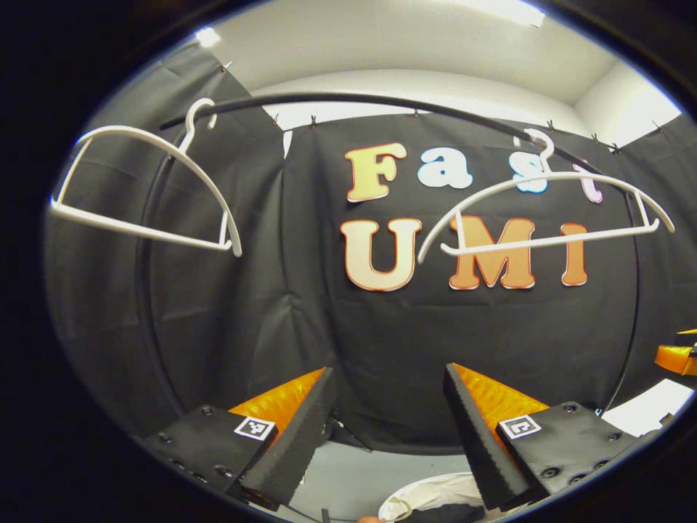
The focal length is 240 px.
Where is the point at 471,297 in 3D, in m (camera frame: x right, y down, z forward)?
(0.449, 0.152, 0.759)

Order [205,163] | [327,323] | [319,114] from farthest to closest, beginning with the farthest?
[319,114] > [327,323] > [205,163]

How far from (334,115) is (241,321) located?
1.372 meters

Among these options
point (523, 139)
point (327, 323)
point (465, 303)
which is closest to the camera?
point (523, 139)

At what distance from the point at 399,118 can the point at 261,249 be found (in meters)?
1.036

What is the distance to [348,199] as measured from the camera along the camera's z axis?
97.2 centimetres

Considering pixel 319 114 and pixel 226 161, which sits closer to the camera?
pixel 226 161

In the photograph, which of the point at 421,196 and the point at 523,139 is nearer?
the point at 523,139

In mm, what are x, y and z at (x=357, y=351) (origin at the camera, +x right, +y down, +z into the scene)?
(27, 436, 923)

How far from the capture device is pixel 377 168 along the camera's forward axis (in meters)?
0.941

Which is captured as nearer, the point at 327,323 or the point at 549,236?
the point at 549,236

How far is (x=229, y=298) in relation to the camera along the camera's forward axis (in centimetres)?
70.6

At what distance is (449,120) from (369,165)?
53.3 cm

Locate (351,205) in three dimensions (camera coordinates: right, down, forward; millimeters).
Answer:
(5, -272, 966)

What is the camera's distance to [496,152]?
0.770 metres

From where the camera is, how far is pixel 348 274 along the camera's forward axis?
930mm

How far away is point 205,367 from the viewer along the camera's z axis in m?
0.540

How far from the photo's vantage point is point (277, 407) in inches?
3.93

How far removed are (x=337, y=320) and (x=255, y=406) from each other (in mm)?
883

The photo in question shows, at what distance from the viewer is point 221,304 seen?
669 mm

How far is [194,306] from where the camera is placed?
0.552 metres

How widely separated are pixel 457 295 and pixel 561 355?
556mm

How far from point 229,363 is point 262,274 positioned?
1.366 ft
